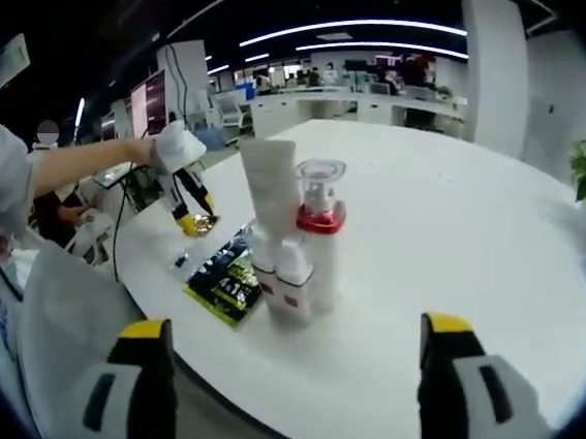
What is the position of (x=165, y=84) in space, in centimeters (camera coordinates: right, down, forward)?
(-37.5, -39.9, 46.7)

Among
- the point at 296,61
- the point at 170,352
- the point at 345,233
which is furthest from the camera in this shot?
the point at 296,61

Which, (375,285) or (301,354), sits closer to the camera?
(301,354)

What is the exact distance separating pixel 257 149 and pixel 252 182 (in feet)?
0.104

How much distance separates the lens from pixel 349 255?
30.4cm

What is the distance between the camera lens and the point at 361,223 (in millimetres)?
358

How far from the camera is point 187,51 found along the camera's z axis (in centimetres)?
306.4

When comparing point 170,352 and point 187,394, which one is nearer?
point 170,352

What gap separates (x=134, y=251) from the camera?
0.366 metres

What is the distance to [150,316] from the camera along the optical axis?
0.790ft

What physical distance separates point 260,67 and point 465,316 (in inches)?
232.27

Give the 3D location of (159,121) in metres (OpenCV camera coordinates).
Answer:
(-0.420, -0.311, 0.541)

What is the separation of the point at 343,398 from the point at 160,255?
0.370m

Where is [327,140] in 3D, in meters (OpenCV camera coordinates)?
(0.126, -0.292, 0.765)

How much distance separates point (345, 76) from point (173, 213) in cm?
520.9

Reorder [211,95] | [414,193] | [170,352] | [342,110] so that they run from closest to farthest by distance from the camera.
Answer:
[170,352]
[414,193]
[211,95]
[342,110]

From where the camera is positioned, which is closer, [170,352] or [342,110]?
[170,352]

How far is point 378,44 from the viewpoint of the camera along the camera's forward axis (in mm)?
3484

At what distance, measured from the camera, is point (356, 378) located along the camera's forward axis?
16.4cm

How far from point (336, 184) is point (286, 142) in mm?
340

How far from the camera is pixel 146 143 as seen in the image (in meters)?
0.288

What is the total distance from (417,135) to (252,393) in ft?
3.310

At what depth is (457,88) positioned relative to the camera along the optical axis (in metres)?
3.034
